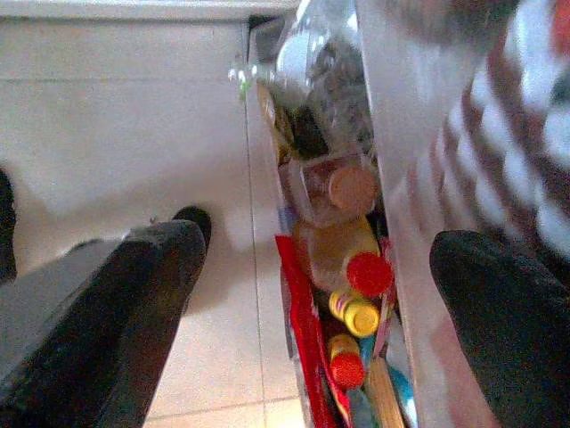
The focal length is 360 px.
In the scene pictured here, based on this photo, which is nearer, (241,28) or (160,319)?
(160,319)

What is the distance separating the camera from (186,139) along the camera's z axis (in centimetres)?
60.3

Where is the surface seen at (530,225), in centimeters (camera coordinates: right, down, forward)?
(6.0, 0.4, 8.8)

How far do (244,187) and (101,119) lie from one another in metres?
0.26

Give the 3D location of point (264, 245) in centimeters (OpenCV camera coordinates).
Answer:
(-3.8, 6.3, 64.3)

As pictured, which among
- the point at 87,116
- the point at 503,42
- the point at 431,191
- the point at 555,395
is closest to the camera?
the point at 555,395

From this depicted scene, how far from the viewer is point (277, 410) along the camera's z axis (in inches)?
27.38

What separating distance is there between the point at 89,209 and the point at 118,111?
0.16 meters

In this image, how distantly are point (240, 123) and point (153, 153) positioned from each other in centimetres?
15.4

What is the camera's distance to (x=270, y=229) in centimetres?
64.1

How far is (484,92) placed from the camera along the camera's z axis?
0.300 feet

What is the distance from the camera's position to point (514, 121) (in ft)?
0.28

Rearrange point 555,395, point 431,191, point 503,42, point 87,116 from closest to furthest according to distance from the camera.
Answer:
1. point 555,395
2. point 503,42
3. point 431,191
4. point 87,116

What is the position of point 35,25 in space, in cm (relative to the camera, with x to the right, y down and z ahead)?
(-38.5, -28.4, 55.4)

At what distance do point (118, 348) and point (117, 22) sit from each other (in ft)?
2.14

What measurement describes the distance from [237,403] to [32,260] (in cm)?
43.2

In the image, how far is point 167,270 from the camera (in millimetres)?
77

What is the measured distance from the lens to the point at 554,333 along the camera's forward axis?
0.06 meters

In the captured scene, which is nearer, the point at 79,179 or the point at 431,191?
the point at 431,191

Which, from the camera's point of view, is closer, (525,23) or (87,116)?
(525,23)

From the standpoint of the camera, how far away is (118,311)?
0.201 feet

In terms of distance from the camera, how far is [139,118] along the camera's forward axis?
23.16 inches

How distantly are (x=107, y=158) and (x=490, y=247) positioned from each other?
0.61 metres
